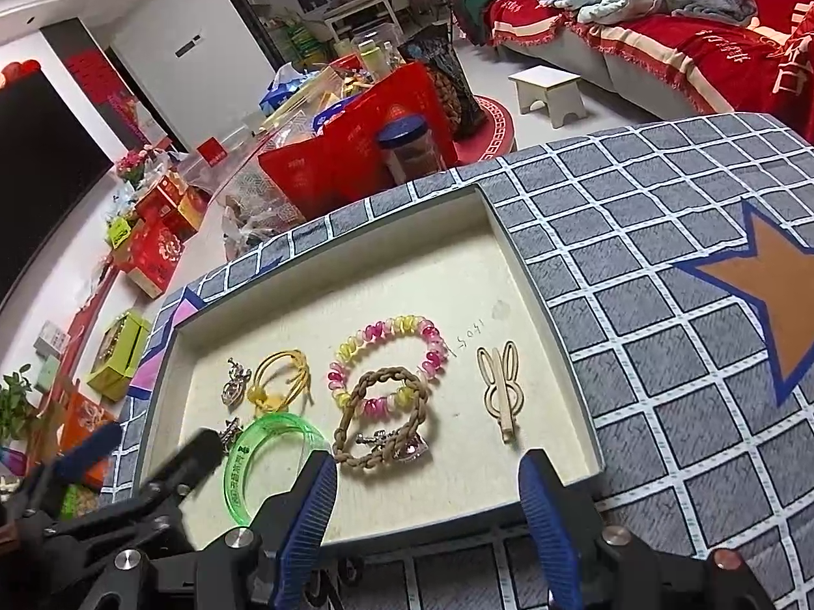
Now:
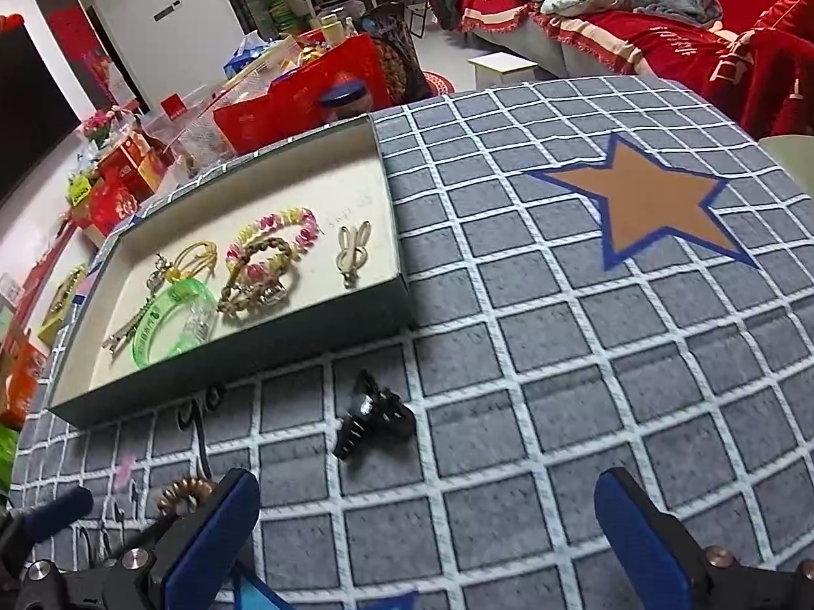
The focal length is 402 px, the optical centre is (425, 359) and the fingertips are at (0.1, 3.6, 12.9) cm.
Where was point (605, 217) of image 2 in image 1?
[767, 330]
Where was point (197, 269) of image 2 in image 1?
[290, 395]
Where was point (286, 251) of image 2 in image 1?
[416, 386]
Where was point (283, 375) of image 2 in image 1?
[441, 554]
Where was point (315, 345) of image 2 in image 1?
[482, 525]
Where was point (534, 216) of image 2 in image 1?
[701, 333]
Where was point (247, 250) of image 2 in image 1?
[361, 382]
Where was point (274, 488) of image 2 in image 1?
out of view
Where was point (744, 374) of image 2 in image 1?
out of view
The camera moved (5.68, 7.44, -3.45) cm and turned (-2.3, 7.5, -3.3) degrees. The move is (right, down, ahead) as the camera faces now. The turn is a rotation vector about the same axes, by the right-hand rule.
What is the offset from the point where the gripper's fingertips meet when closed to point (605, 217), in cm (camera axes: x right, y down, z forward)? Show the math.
Match in image 1: (767, 330)
Lens distortion: too large to triangulate
Depth ≈ 21.7 cm
Right of the camera ≈ 11.0 cm
Down from the camera ≈ -8.7 cm
From the fingertips = (right, down, depth) - fingertips = (11.0, -8.7, 21.7) - (0.1, 3.6, 12.9) = (10.9, -12.3, 8.8) cm
Is that point where the fingertips would close? no
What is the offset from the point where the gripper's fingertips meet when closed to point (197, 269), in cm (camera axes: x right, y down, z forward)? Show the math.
Match in image 1: (290, 395)
Lens distortion: too large to triangulate
Depth ≈ 27.3 cm
Right of the camera ≈ -17.9 cm
Down from the camera ≈ -7.1 cm
From the fingertips = (right, down, depth) - fingertips = (-17.9, -7.1, 27.3) - (0.1, 3.6, 12.9) = (-18.0, -10.7, 14.4) cm
Is that point where the fingertips would close? no
